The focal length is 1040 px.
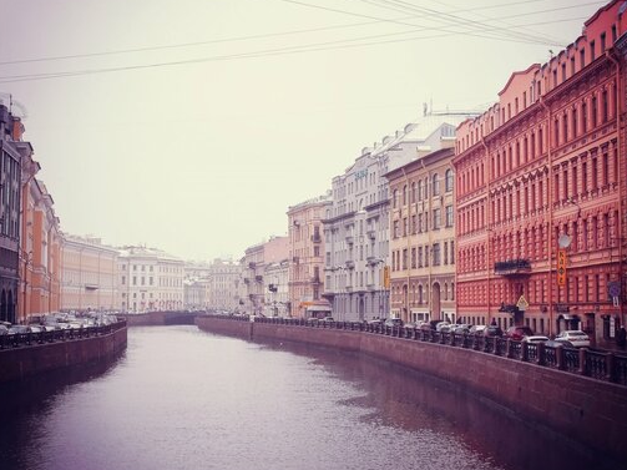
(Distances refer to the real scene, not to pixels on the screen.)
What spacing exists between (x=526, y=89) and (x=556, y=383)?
37.9 meters

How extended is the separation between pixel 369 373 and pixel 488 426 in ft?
87.4

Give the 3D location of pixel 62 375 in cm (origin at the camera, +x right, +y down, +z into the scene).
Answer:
(-1379, 776, 5765)

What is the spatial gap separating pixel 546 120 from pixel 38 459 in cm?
4072

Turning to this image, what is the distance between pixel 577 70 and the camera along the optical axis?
56319 millimetres

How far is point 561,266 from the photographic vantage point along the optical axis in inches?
2162

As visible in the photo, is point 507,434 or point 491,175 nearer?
point 507,434

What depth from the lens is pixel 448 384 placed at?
163 feet

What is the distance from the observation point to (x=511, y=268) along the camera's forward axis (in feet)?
221

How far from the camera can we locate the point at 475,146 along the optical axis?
7697 centimetres

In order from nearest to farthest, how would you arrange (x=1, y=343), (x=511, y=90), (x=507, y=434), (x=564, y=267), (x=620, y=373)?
(x=620, y=373) → (x=507, y=434) → (x=1, y=343) → (x=564, y=267) → (x=511, y=90)

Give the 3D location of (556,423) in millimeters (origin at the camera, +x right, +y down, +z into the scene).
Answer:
(7285, 5641, 31282)

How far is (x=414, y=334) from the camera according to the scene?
199ft

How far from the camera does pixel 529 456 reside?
2998 centimetres

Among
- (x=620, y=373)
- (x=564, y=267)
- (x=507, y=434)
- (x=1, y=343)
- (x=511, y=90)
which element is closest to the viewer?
(x=620, y=373)

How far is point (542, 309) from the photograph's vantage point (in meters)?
62.6

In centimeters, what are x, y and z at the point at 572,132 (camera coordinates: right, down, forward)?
(1440, -568, 5792)

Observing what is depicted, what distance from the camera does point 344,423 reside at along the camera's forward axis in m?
39.2

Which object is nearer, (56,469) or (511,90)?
(56,469)

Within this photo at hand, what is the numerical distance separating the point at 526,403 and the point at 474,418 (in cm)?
403

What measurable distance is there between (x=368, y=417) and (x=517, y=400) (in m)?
6.84

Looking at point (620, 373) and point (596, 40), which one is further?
point (596, 40)

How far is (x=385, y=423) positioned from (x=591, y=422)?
40.9 feet
